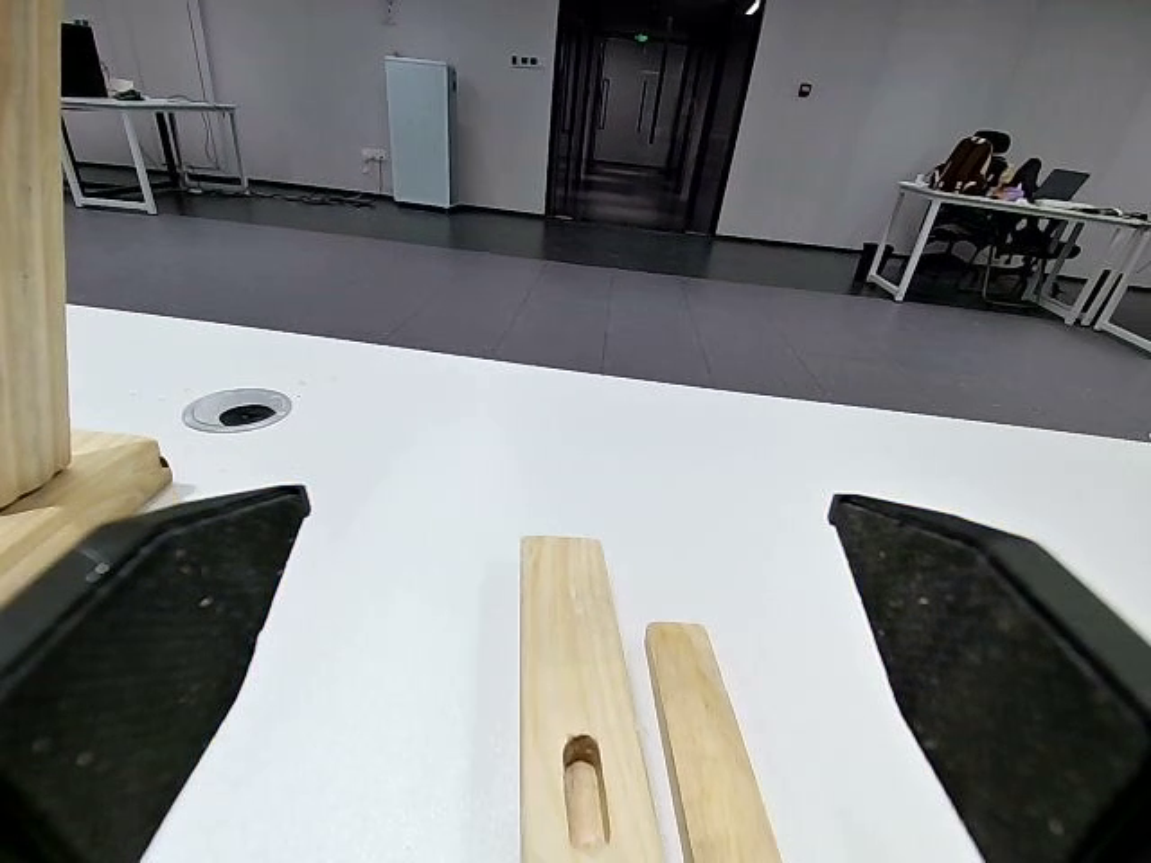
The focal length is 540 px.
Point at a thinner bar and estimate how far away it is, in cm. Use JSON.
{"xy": [705, 738], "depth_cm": 17.2}
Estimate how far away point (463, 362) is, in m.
0.44
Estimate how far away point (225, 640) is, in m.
0.07
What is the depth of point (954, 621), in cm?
6.8
